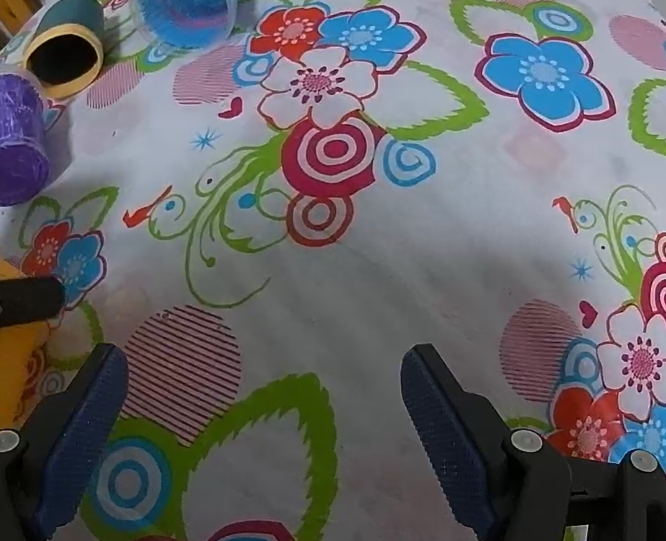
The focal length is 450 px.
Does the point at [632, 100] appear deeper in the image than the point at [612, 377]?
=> yes
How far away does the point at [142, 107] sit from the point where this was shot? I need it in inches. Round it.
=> From where the picture was taken, the point at [142, 107] is about 10 inches away.
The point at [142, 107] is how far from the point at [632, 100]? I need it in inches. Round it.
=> Taking depth into account, the point at [632, 100] and the point at [142, 107] are 12 inches apart.
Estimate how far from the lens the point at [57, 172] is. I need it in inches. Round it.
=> The point at [57, 172] sits 10 inches from the camera.
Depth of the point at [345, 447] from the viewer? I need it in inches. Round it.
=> As far as I can tell, the point at [345, 447] is 6 inches from the camera.
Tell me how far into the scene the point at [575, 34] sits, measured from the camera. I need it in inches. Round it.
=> The z-distance from the camera to the point at [575, 34] is 9 inches.
